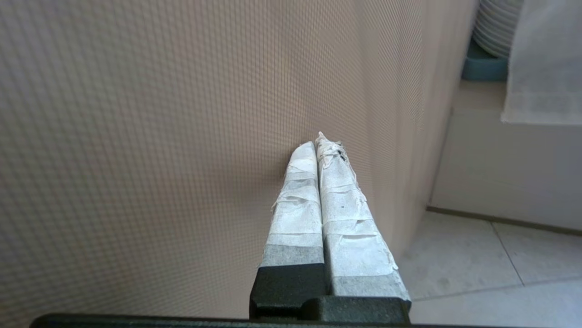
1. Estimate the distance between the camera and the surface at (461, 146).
55.8 centimeters
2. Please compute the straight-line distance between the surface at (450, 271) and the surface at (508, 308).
13.2 centimeters
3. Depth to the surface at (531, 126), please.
46.9 centimeters
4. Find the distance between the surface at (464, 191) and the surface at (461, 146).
17.4 centimeters
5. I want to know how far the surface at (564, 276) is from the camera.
66.6 centimeters
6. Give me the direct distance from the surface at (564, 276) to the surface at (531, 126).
44.5 centimeters
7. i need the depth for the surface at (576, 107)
42.0 centimeters
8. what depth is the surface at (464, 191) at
67.9 centimeters
